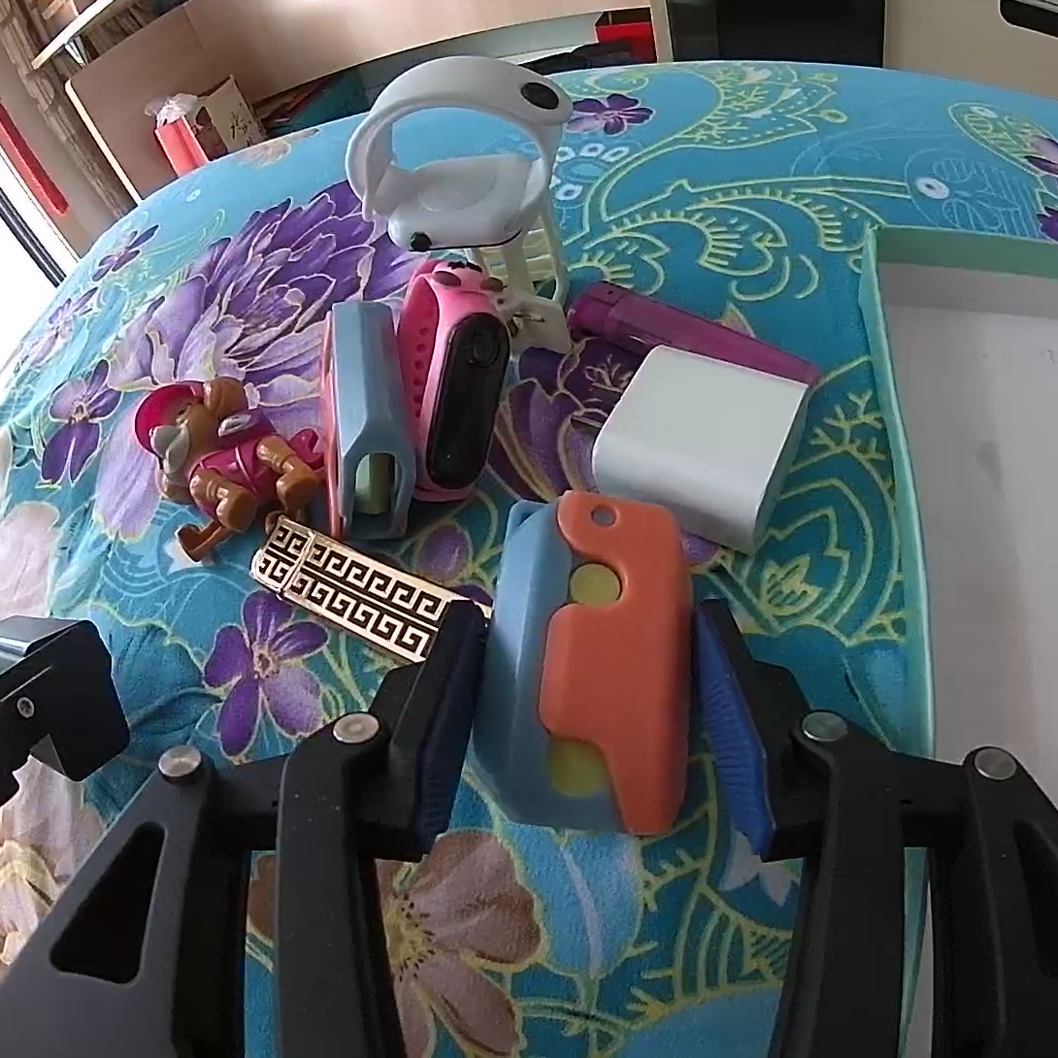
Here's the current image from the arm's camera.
**Range to the pink watch?
a) 4.9 centimeters
b) 14.0 centimeters
c) 8.3 centimeters**
b)

**What's the span of the pink watch along its longest direction?
a) 3.9 centimeters
b) 6.3 centimeters
c) 2.4 centimeters
d) 10.2 centimeters**
b)

**Say how far the gold patterned bar at pixel x=381, y=604 is from the pink watch at pixel x=451, y=337.
a) 10.9 centimeters
b) 6.7 centimeters**
b)

